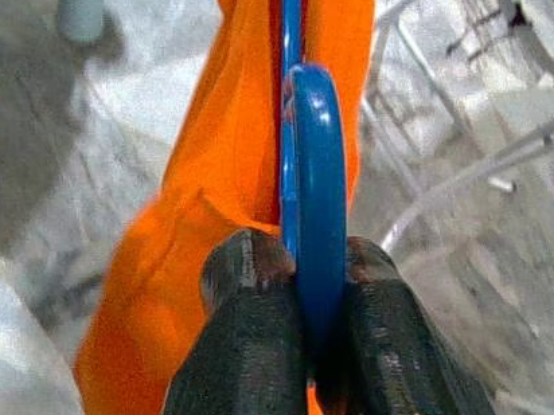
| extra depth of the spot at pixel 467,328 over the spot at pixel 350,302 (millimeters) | 1067 |
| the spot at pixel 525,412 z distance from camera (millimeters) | 1123 |
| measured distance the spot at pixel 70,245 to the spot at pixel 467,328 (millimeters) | 802 |
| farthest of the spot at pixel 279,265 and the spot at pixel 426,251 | spot at pixel 426,251 |
